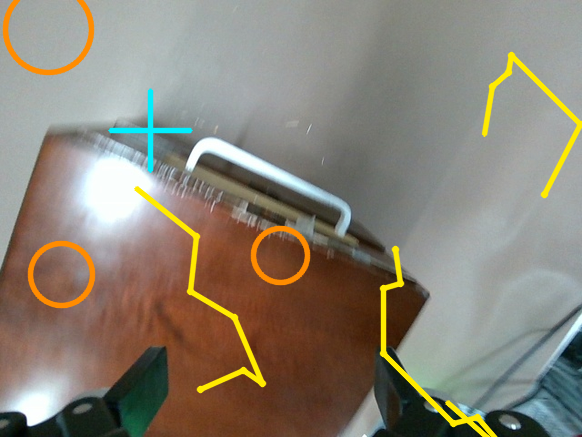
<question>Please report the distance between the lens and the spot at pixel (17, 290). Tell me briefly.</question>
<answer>27.3 cm.</answer>
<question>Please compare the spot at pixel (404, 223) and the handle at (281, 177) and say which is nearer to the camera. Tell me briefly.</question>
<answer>The handle at (281, 177) is closest.</answer>
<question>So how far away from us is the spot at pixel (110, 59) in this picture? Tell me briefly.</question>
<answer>About 41.7 cm.</answer>
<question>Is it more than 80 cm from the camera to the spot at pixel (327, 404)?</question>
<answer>no</answer>
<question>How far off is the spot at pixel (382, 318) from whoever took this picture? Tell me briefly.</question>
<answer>33.3 cm, roughly.</answer>
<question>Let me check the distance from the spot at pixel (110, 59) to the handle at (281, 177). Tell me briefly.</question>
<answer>roughly 27.1 cm</answer>
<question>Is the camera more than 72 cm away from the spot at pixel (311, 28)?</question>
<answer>no</answer>
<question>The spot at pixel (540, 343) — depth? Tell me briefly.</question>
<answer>Roughly 65.4 cm from the viewpoint.</answer>
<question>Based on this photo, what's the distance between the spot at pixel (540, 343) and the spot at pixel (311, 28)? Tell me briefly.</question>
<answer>I'd say 67.9 cm.</answer>
